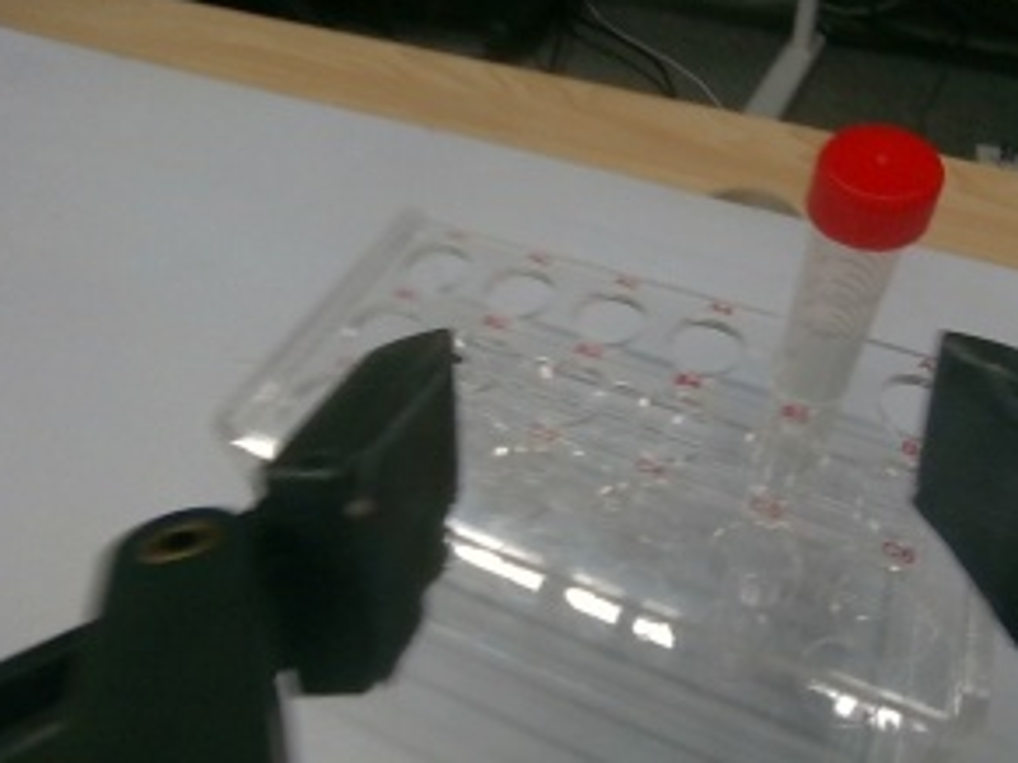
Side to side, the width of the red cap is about 1.9 centimeters.
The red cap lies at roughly 12.3 centimeters from the camera.
